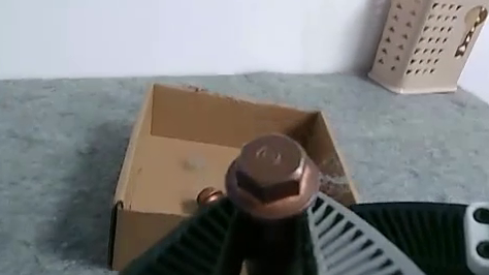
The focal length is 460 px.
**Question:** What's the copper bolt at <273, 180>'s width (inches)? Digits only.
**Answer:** 0.8

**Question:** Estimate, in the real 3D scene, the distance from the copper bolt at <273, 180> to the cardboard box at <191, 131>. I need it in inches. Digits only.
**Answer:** 12.3

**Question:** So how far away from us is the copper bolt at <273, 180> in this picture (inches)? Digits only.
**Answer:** 3.9

